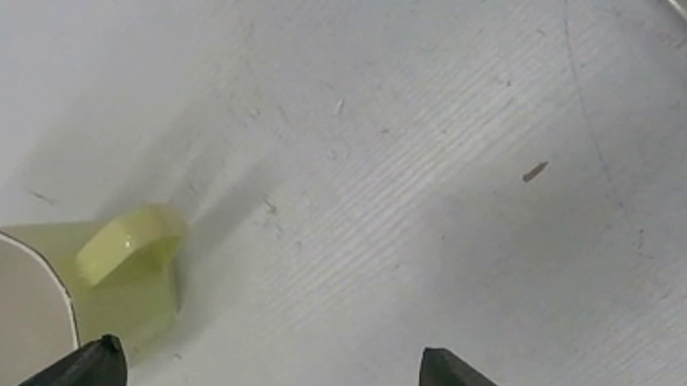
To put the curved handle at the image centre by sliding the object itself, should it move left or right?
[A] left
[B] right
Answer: [B] right
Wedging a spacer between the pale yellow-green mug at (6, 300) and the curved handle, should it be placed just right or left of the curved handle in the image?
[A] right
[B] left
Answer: [B] left
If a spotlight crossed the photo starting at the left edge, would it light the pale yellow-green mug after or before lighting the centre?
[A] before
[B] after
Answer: [A] before
